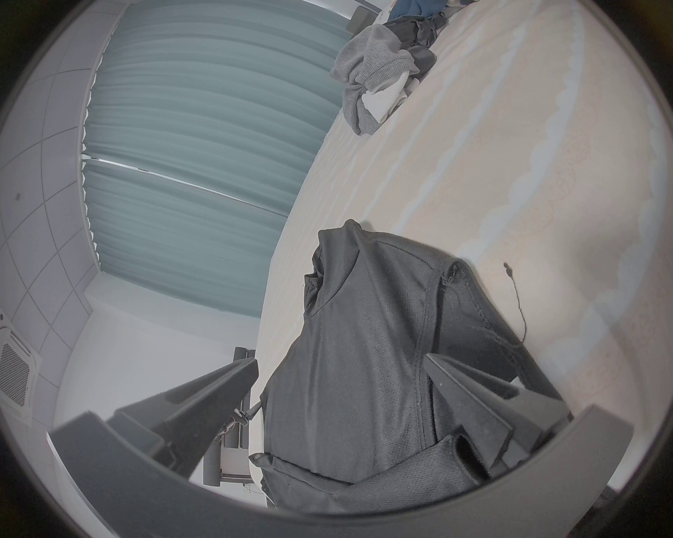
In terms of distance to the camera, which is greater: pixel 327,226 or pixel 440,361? Pixel 327,226
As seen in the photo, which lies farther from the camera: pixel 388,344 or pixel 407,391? Pixel 388,344
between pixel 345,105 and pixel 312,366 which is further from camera Pixel 345,105
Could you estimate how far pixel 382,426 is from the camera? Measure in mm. 110 mm
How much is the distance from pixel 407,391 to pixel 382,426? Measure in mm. 40 mm
